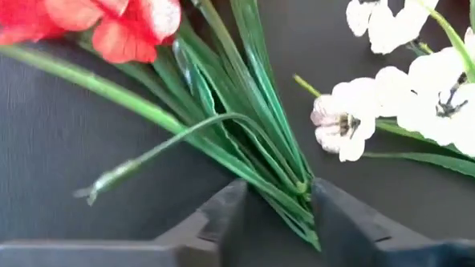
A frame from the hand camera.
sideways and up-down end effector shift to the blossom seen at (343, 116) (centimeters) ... right: 2.5, up: 3.0
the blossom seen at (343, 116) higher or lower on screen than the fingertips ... higher
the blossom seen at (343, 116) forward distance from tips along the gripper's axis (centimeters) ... 0.8
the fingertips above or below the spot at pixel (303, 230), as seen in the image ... above
